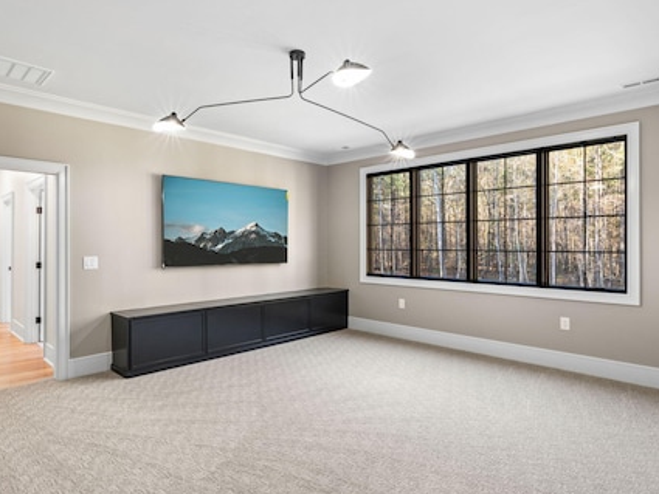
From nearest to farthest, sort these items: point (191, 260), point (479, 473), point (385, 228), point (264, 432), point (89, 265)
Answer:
1. point (479, 473)
2. point (264, 432)
3. point (89, 265)
4. point (191, 260)
5. point (385, 228)

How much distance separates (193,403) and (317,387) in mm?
1061

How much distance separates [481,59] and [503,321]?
2881 millimetres

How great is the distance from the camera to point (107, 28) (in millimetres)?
2827

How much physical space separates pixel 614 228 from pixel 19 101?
5.52 meters

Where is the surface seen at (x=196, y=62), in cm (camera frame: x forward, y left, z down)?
(337, 99, -136)

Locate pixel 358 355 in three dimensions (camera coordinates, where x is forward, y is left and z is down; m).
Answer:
(5.22, -0.32, 1.21)

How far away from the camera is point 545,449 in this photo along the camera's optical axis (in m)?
2.97

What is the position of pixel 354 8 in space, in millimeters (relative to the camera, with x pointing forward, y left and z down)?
(2620, -138, -1358)

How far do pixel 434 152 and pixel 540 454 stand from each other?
3722mm

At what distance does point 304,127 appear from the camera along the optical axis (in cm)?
526

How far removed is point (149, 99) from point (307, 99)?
4.81 ft

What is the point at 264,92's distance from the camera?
13.2 feet

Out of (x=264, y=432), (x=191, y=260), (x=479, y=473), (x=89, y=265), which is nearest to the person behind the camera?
(x=479, y=473)

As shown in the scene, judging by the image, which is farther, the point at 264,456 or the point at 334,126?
the point at 334,126

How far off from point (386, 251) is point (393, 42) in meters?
3.61

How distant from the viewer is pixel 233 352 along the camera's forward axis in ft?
17.1

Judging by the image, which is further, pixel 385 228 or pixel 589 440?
pixel 385 228

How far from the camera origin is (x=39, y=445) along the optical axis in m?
2.93

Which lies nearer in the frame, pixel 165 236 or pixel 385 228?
pixel 165 236

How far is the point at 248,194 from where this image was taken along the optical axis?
5.85 meters

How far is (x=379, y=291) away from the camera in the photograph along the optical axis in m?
6.34

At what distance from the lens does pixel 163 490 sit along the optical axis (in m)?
2.44
